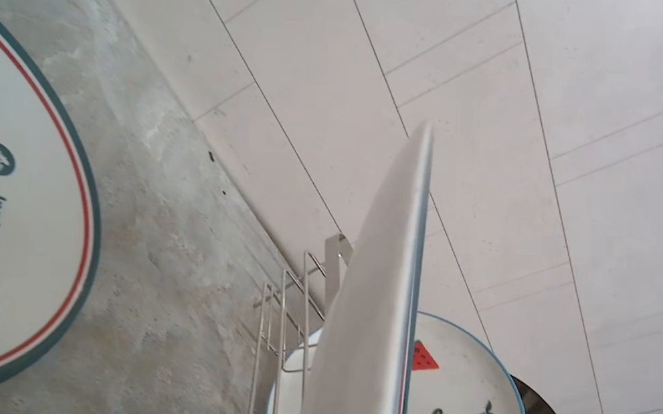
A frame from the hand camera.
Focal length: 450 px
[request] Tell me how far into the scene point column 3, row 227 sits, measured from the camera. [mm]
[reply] about 214mm
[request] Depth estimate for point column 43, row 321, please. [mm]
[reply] about 200mm
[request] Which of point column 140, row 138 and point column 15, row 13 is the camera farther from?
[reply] point column 140, row 138
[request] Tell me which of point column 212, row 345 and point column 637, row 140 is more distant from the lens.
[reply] point column 637, row 140
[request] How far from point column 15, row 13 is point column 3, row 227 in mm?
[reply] about 166mm
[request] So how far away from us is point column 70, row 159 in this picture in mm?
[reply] about 260mm
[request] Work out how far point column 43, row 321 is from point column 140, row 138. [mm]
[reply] about 210mm
